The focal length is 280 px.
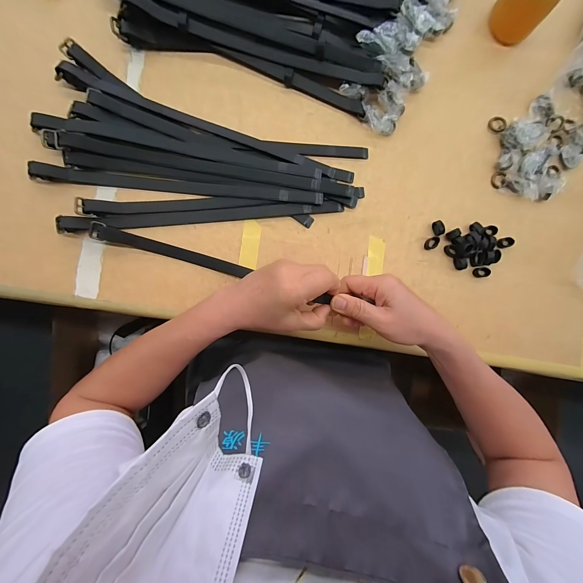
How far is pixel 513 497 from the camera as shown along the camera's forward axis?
264 mm

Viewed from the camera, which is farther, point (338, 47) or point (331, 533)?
point (338, 47)

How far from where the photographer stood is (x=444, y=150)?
404 mm

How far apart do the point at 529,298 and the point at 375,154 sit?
1.026 ft

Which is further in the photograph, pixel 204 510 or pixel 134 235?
pixel 134 235

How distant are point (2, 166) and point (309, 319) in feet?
1.414

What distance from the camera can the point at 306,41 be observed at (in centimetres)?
36.6

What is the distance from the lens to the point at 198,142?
370mm

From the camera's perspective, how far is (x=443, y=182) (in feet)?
1.322

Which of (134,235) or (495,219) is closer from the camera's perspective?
(134,235)

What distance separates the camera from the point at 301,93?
1.278 feet

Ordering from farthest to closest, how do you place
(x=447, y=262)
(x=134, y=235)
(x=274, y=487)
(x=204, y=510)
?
(x=447, y=262) > (x=134, y=235) > (x=274, y=487) > (x=204, y=510)

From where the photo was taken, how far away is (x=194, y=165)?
368mm

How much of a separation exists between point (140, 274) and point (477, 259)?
1.530ft

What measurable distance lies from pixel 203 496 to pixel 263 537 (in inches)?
1.67

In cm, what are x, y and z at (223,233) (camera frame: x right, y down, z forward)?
(-9.2, -7.8, 37.9)

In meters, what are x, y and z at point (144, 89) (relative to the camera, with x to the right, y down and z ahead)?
(-0.195, -0.269, 0.374)

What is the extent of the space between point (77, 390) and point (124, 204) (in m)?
0.229

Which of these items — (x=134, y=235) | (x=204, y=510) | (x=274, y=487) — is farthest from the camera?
(x=134, y=235)

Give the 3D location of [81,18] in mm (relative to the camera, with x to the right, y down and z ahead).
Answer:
(-274, -357, 367)

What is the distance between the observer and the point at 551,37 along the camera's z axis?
420 millimetres

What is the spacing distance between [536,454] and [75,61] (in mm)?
729

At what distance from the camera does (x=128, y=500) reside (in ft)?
0.429
